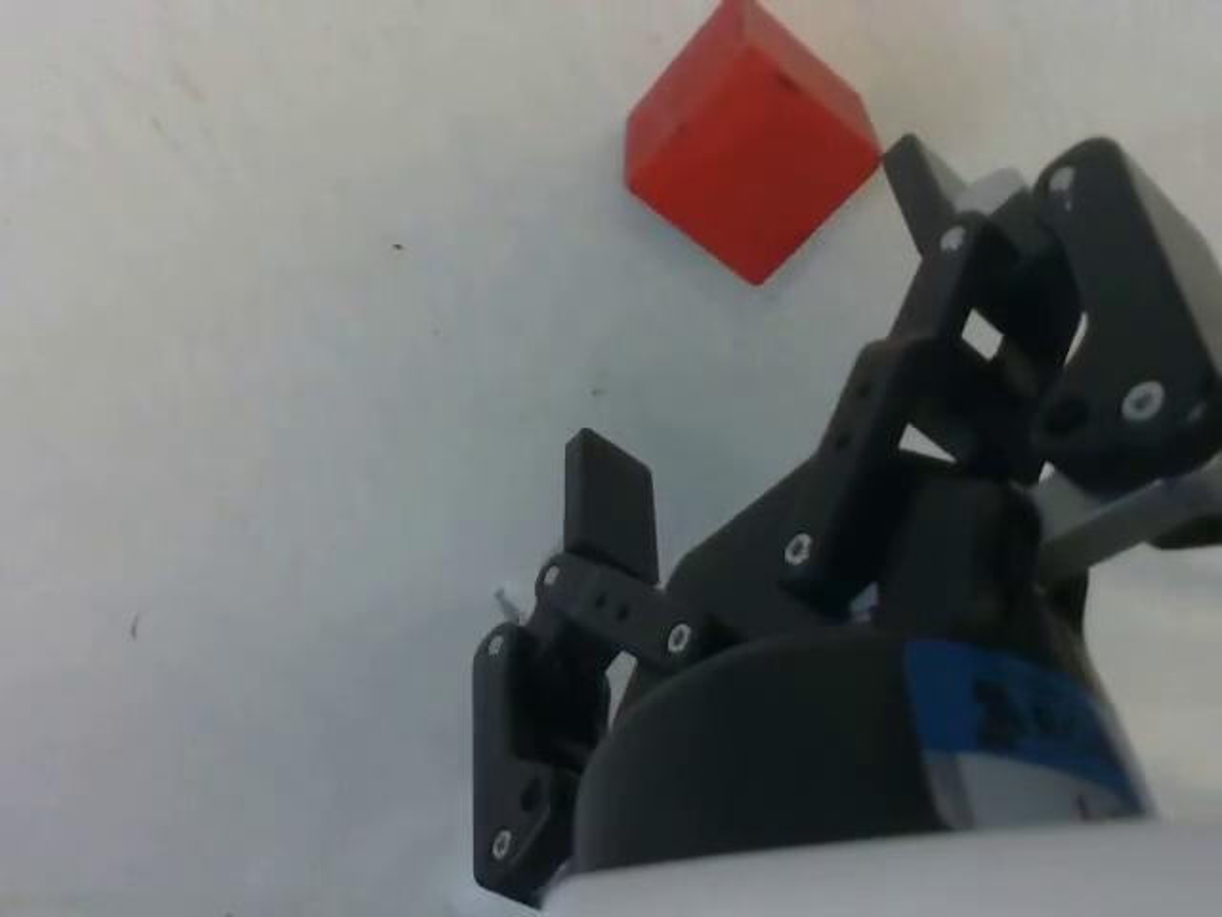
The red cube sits 30.1 centimetres from the camera.
